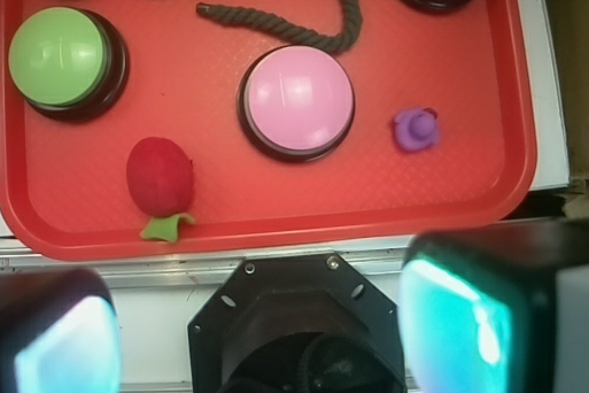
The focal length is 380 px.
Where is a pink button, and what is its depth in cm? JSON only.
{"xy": [300, 102], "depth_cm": 29.2}
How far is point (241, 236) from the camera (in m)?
0.301
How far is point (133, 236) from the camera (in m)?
0.307
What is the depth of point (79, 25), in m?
0.283
